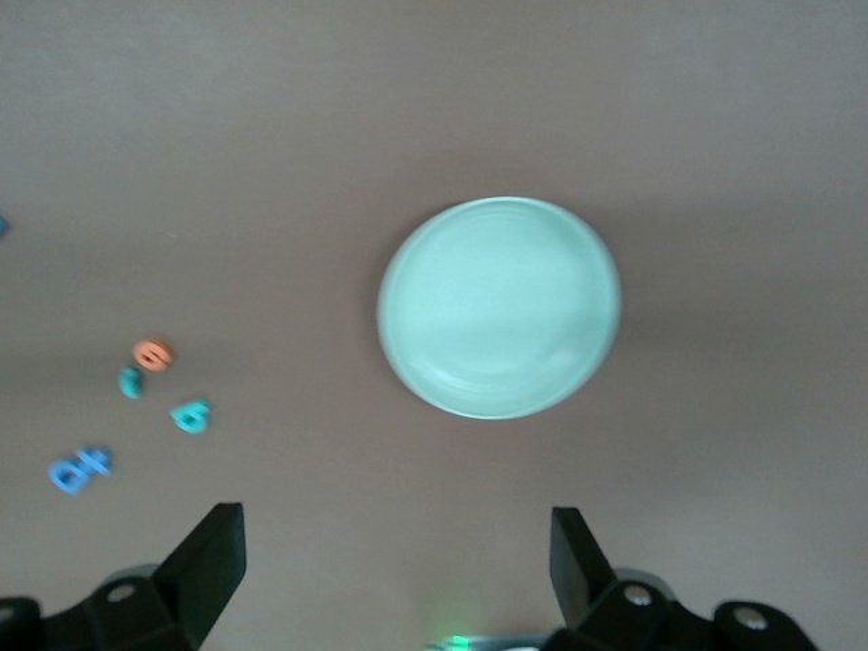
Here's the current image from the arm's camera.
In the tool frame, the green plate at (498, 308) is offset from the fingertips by 6.7 cm right, 4.2 cm up and 30.4 cm forward.
